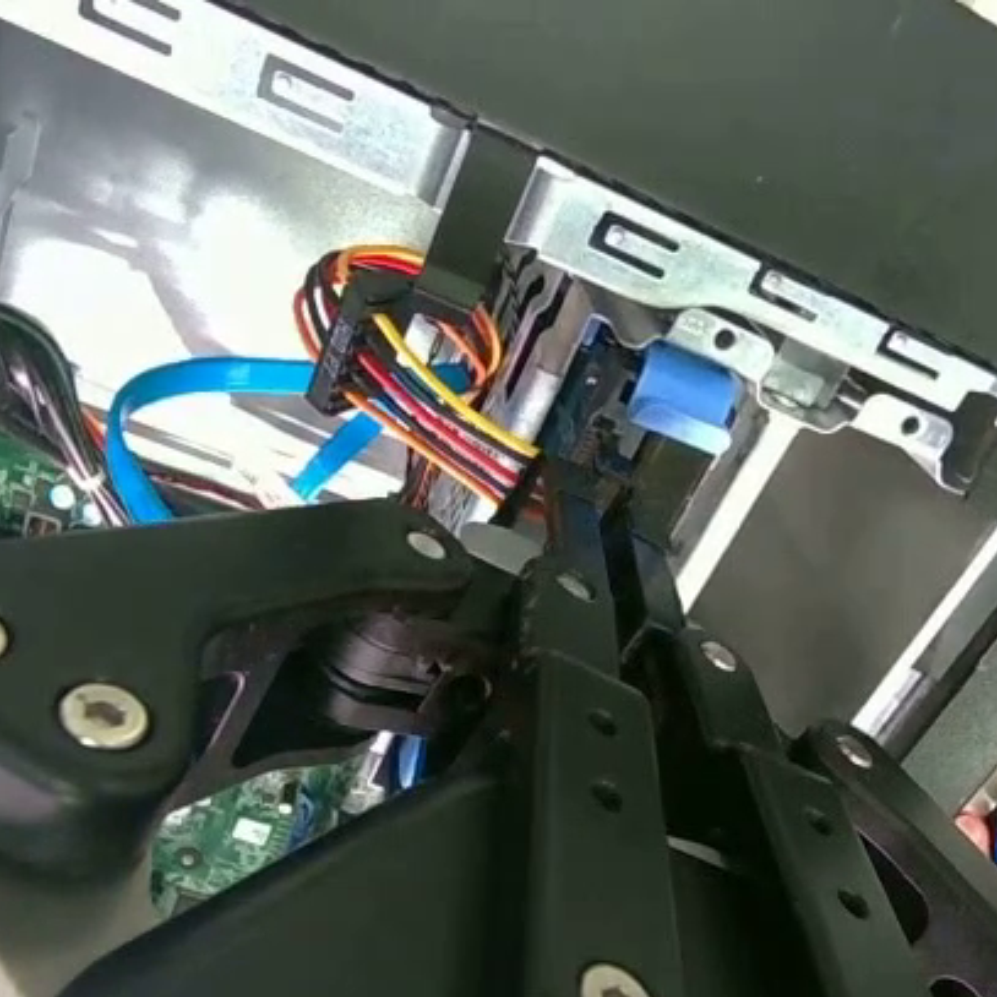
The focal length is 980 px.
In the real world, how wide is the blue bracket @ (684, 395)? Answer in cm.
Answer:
1.6 centimetres
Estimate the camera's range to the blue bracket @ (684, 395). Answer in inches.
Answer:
6.1 inches
